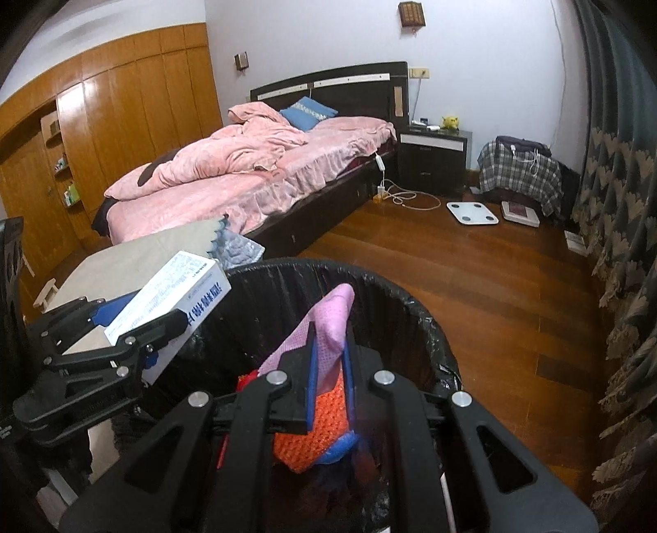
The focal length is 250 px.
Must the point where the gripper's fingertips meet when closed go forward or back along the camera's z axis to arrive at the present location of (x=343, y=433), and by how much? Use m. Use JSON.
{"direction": "forward", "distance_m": 0.080}

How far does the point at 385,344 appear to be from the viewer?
0.890 feet

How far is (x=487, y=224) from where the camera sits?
1269 millimetres

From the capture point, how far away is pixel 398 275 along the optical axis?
3.469 ft

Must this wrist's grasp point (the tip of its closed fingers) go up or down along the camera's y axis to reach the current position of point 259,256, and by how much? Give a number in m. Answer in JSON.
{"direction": "up", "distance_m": 0.070}

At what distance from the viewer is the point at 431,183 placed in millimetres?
1608

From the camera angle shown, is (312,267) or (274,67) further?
(274,67)

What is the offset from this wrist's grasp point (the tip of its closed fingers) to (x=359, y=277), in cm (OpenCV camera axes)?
(3.3, -2.7, 16.1)

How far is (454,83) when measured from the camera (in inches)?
51.83

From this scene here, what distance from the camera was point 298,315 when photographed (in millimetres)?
327

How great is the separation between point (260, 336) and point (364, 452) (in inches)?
8.36

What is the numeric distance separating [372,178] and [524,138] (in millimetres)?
1237

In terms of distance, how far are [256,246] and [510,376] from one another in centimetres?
87.1

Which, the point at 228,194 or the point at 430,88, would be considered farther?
the point at 430,88

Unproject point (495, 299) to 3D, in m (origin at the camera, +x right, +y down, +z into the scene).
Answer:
(0.671, 0.124, 0.854)

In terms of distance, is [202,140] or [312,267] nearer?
[312,267]

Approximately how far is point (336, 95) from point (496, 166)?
1.483m

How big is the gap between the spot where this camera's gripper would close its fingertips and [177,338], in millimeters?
108

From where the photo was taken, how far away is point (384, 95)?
5.423 feet

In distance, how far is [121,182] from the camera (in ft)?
4.396

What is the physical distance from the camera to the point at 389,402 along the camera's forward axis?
64 mm

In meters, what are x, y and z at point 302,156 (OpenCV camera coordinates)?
(-0.134, -0.570, 1.173)

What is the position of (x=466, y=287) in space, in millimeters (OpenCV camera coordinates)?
(571, 75, 937)

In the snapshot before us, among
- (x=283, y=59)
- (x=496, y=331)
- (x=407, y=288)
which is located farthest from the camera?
(x=283, y=59)

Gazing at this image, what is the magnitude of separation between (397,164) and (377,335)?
5.574 ft

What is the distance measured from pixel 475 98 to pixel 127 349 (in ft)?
6.962

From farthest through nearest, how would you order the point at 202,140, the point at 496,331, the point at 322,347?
the point at 202,140
the point at 496,331
the point at 322,347
